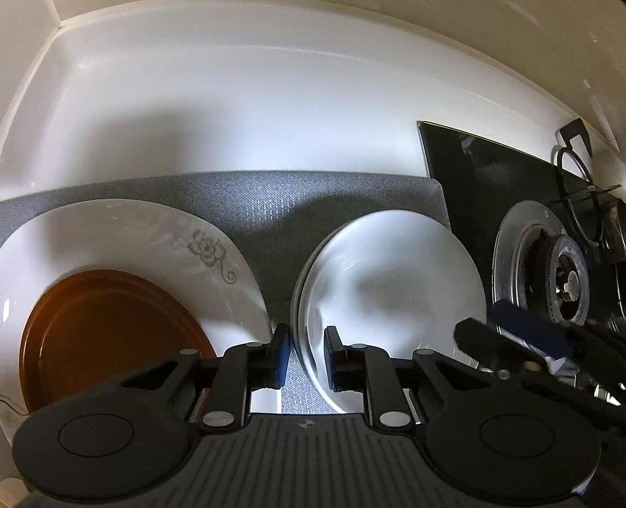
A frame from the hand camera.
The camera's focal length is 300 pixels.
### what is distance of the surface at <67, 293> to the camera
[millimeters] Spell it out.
one hundred forty millimetres

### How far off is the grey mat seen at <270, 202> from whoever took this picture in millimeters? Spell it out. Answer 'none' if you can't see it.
two hundred one millimetres

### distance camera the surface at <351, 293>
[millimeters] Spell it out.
one hundred sixty-six millimetres

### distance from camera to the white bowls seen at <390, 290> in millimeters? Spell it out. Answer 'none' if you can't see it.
one hundred seventy millimetres

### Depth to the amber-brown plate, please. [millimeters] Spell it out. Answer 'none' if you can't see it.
one hundred fifty-one millimetres

